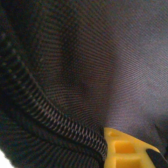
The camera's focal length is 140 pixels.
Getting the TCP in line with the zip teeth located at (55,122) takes 1.8 cm to the left and 3.5 cm up.
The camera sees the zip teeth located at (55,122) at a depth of 5.3 cm.
